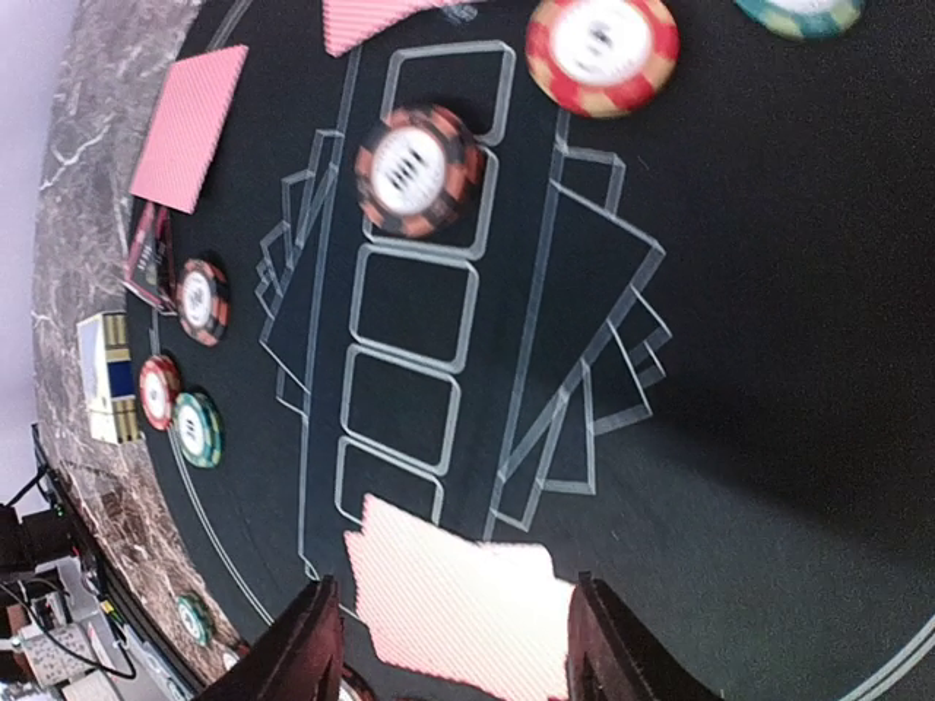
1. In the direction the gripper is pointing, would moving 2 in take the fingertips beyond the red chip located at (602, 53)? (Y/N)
N
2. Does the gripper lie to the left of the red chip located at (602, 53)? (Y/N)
Y
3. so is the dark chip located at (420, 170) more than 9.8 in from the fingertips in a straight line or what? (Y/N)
N
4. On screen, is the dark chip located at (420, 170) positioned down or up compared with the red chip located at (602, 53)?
down
